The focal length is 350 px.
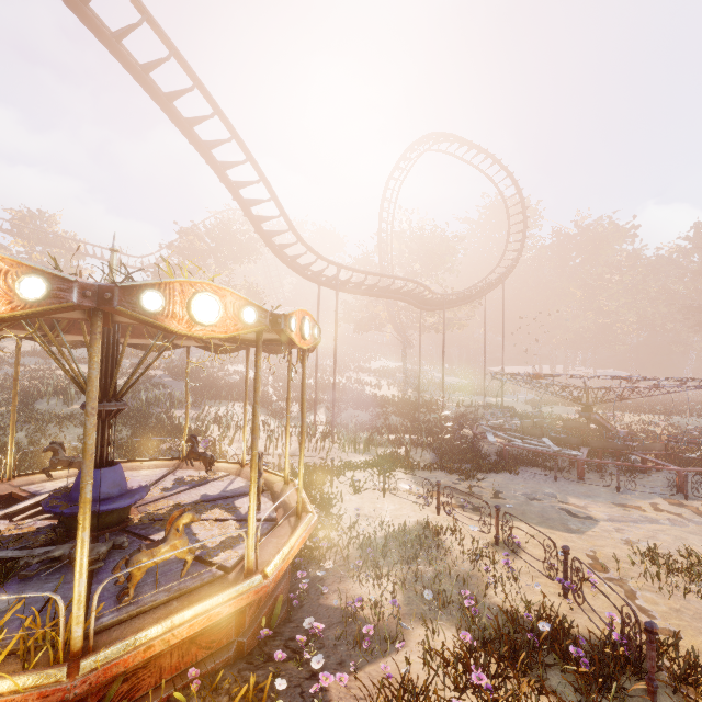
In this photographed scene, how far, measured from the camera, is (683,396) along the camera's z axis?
51.8 meters

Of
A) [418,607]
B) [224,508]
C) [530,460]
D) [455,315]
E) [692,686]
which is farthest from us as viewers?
[455,315]

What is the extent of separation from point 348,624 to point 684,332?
10054cm

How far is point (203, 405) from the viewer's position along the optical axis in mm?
23984

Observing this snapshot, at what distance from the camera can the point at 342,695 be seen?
15.0ft

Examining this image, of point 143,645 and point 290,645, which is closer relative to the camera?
point 143,645

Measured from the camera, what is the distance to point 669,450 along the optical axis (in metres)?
15.9

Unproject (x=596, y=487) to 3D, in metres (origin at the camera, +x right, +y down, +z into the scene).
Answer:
(9.33, 5.19, 13.35)

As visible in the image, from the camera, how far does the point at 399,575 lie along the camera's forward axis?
7.59 m

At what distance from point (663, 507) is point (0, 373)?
36791mm

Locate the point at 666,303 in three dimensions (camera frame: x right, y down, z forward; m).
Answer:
(66.26, -10.03, 73.75)

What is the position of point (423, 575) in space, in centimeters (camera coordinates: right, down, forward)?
(156, 480, 752)

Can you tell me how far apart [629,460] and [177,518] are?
20.4 m

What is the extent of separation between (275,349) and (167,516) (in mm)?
4444

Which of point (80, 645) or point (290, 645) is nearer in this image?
point (80, 645)

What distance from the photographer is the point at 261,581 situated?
15.2ft

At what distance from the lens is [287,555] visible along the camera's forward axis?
5320 millimetres

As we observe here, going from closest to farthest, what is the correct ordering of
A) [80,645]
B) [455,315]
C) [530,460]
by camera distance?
[80,645] < [530,460] < [455,315]

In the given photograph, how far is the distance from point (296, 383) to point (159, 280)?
32.7m

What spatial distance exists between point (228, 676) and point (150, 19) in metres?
14.9

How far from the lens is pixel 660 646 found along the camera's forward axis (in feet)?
16.4

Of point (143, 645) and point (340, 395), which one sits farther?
point (340, 395)

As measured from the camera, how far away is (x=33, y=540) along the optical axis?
572 centimetres
